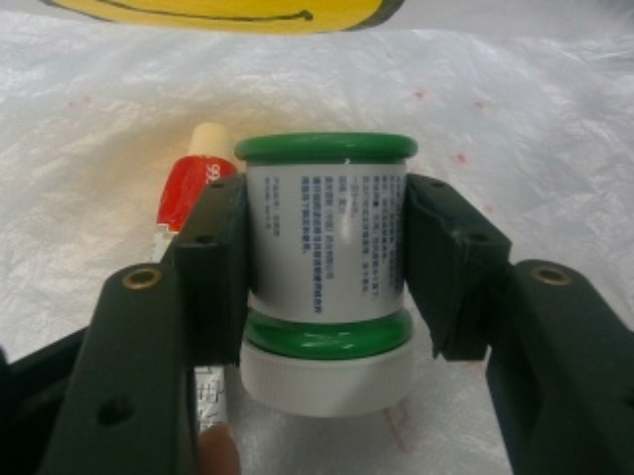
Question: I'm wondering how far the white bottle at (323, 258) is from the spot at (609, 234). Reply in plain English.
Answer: Around 12.0 cm, point to point.

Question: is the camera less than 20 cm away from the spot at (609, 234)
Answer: Yep

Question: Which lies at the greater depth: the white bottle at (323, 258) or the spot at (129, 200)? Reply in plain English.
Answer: the spot at (129, 200)

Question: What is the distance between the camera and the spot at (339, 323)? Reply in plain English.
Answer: About 8.9 cm.

